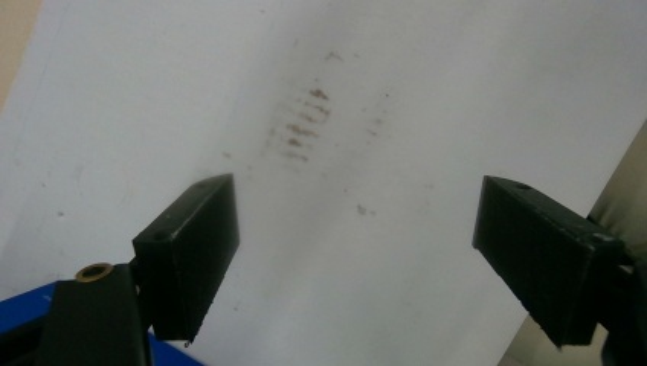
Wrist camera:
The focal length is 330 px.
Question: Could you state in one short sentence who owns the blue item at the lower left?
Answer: The photo does not indicate who owns the blue item.

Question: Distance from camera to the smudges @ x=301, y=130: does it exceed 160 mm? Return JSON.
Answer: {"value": true}

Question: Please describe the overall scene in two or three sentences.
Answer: A pale, mostly white surface fills most of the view and bears several brownish marks and specks. Two black gripper fingers extend into the frame from the left and right. Part of a blue item is visible at the lower left, and beige or brownish areas appear at the upper left corner and along the right edge.

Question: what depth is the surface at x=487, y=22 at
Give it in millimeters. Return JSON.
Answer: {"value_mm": 260}

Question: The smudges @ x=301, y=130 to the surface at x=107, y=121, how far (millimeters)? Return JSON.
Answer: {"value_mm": 179}

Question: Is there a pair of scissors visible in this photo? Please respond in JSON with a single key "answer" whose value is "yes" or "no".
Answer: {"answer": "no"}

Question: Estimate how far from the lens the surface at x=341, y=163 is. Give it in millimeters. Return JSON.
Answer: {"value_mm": 279}

